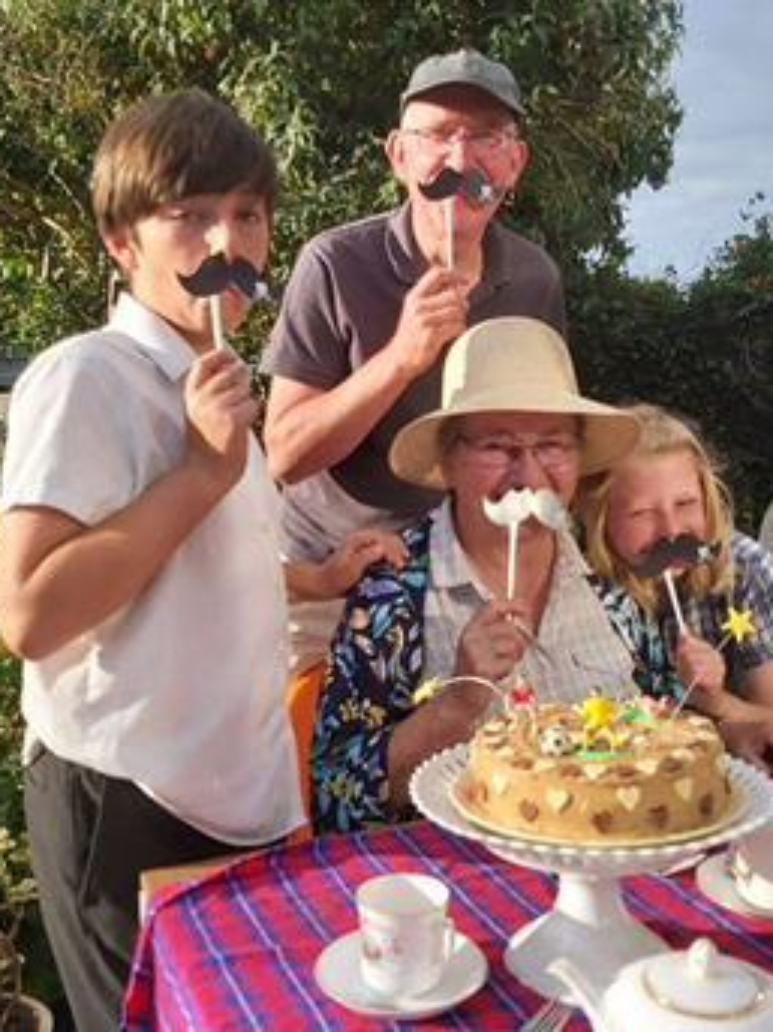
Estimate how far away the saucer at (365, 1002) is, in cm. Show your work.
Opposite edges: (313, 974), (488, 978)
Physical size ≈ 17.2 cm
Size in pixels = √((488 − 313)² + (978 − 974)²) = 175 px
Focal length ≈ 1260 px
Distance from the camera = focal length × physical size / size in pixels = 1260 × 17.2 / 175 = 123.8 cm
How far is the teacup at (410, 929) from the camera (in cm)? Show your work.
Opposite edges: (404, 873), (404, 1000)
Physical size ≈ 12.3 cm
Size in pixels = 1000 − 873 = 127 px
Distance from the camera = focal length × physical size / size in pixels = 1260 × 12.3 / 127 = 122.0 cm
